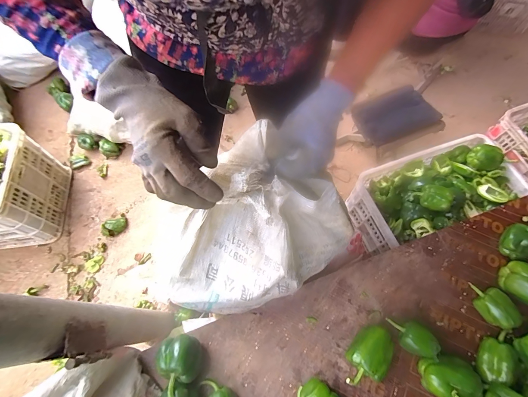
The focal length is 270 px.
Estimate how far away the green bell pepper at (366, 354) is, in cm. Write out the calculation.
Endpoints: (376, 324), (376, 381)
Physical size ≈ 12.1 cm
Size in the image = 381 - 324 = 57 px
Depth = focal length × physical size / size in the image = 270 × 12.1 / 57 = 57.3 cm
